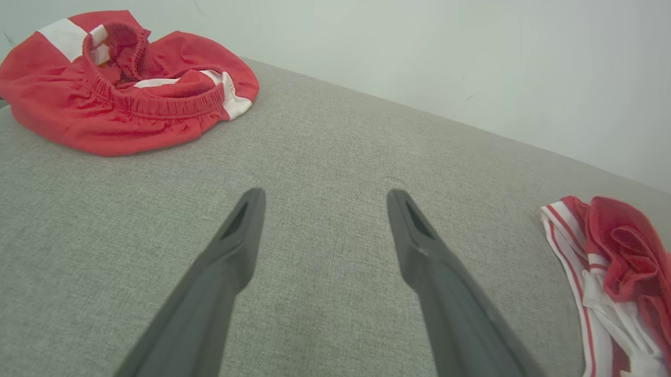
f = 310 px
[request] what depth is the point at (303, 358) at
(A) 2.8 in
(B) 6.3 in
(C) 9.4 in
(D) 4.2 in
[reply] (B) 6.3 in
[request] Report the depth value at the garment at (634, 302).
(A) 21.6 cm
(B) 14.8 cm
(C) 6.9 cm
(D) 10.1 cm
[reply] (A) 21.6 cm
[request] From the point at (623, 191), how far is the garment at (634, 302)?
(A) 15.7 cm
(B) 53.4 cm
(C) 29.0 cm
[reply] (C) 29.0 cm
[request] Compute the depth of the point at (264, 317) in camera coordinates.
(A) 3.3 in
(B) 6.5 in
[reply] (B) 6.5 in
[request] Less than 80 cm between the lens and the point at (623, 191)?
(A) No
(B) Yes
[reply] (B) Yes
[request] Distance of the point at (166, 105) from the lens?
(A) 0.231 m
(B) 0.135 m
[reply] (A) 0.231 m
